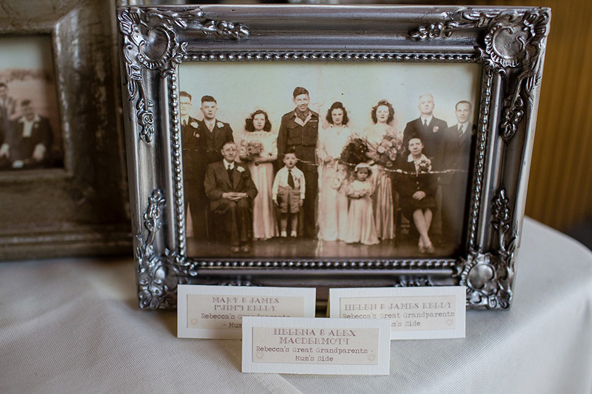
Prompt: Tell me the distance from the camera to the sepia family photograph at pixel (327, 158). (in cm) Roughly is fine. Answer in JSON.
Response: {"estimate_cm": 42}

Prompt: is the printed place card at pixel (316, 346) closer than 20 centimetres to the camera
Answer in JSON.
Response: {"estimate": false}

Prompt: Could you estimate how far the ornate silver picture frame at pixel (324, 48) is from the camera (cm)? Roughly is fine. Answer in JSON.
Response: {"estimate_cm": 40}

Prompt: From the camera, how far is the spot at pixel (211, 196) (cm)? Roughly is fine. Answer in JSON.
Response: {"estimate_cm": 42}

Prompt: what is distance of the spot at pixel (503, 135) to the camera
(in cm) Roughly is fine. Answer in JSON.
Response: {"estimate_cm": 41}

Prompt: Give an estimate of the distance between the sepia family photograph at pixel (327, 158) and the printed place card at pixel (316, 346). (in cm) Roughly is fine. Answer in JSON.
Response: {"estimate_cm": 11}

